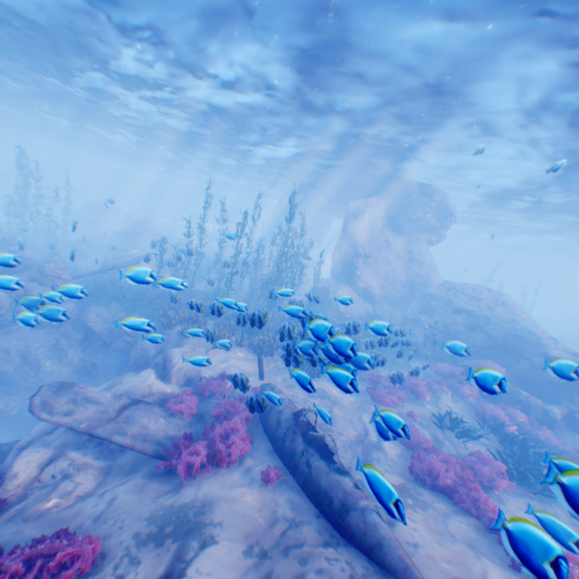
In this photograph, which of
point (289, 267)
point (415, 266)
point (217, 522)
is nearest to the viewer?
point (217, 522)

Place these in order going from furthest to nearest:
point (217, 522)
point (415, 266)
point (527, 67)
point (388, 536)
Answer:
point (415, 266) > point (527, 67) > point (217, 522) > point (388, 536)

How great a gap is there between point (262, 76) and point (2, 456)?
16.7 m

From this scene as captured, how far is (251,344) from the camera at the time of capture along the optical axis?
47.0 ft

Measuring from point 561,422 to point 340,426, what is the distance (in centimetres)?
1076

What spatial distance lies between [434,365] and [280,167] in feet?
77.9

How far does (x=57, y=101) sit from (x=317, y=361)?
3205cm

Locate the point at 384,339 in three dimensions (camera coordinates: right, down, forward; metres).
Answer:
(3.14, 1.67, 9.61)

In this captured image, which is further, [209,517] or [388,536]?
[209,517]

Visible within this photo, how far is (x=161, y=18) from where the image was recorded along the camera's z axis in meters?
10.9

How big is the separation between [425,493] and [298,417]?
3.60m

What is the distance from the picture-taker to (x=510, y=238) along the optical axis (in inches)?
1608

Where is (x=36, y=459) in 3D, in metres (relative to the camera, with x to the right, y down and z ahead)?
(-5.84, 3.92, 6.68)

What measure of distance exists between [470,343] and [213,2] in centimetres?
1913

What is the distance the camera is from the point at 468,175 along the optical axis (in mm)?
20062

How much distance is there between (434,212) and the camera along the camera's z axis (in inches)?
949

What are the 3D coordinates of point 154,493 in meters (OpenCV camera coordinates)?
(-2.80, 4.22, 5.99)

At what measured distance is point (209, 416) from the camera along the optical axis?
358 inches

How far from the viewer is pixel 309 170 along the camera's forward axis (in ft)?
93.1

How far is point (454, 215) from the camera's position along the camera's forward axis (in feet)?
81.4

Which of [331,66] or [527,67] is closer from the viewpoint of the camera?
[527,67]

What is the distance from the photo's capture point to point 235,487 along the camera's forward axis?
6.27m

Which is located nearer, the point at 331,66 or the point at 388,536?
the point at 388,536
